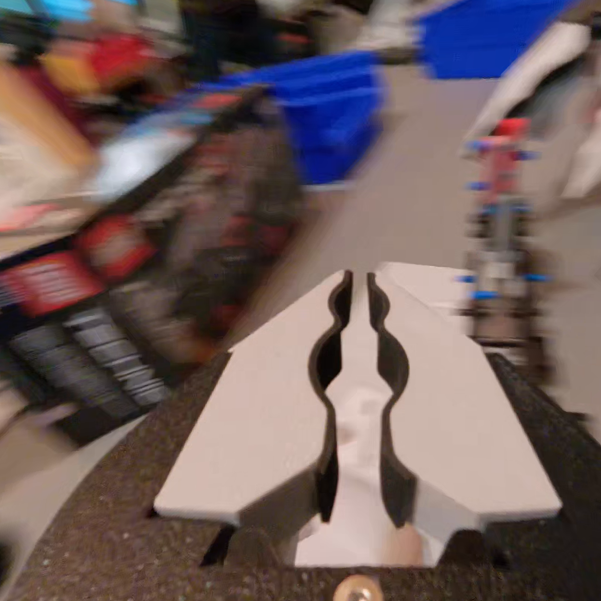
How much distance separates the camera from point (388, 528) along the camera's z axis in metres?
0.18

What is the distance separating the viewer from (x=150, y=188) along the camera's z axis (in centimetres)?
28.8

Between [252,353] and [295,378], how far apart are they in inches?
0.56

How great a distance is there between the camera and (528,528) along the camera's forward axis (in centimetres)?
5.6

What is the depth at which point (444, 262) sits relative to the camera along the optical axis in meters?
0.34

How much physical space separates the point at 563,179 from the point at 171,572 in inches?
17.69

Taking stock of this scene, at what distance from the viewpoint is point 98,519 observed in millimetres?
67

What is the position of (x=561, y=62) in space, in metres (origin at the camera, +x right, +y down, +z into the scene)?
(0.173, -0.155, 0.254)

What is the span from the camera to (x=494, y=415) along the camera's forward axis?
75 mm

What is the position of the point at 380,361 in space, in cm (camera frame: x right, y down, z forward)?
(2.2, 1.7, 10.7)

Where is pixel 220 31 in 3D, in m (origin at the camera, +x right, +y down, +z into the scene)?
(-0.308, -1.133, 1.892)

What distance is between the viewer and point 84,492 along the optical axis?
7.1 centimetres

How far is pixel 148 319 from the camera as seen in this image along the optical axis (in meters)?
0.29

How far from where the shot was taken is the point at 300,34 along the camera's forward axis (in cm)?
334.6
